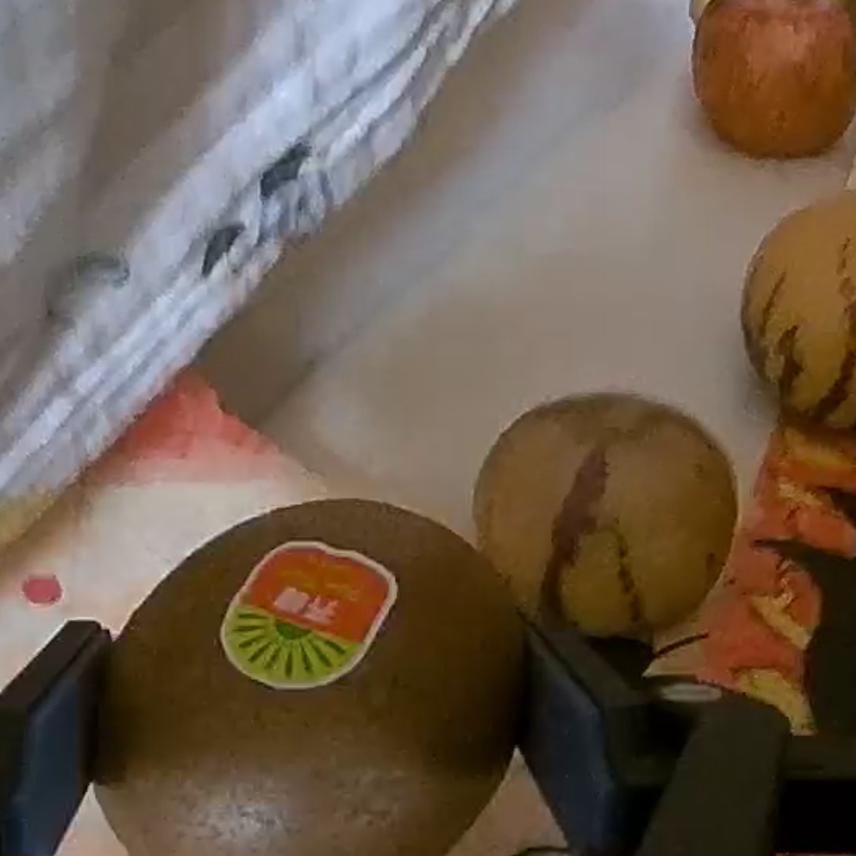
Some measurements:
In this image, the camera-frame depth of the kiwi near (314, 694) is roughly 12.3 cm.
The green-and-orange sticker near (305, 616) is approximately 1.7 cm in width.
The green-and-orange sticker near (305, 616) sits 13.0 cm from the camera.
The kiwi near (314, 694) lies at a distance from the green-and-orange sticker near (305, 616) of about 1.0 cm.
